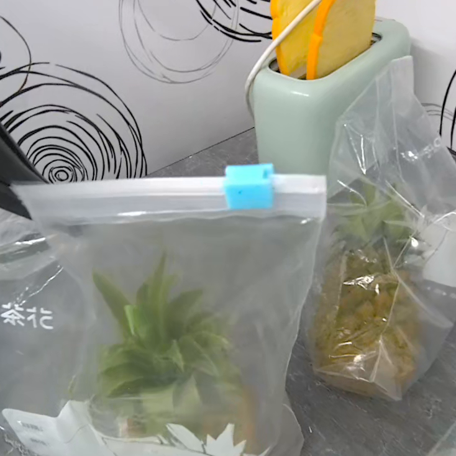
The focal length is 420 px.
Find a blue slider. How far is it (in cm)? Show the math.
Position in the image: (249, 186)
Edges: (223, 187), (273, 186)
Apparent span = sqrt((273 - 223)^2 + (187 - 186)^2) = 50 px
True span ≈ 1.7 cm
Distance = focal length * true span / apparent span = 420 * 1.7 / 50 = 14.3 cm
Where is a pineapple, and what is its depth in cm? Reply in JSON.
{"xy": [169, 358], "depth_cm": 21.1}
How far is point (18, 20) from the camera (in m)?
0.57
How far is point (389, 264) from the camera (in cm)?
35.5
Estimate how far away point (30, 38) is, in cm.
58.4
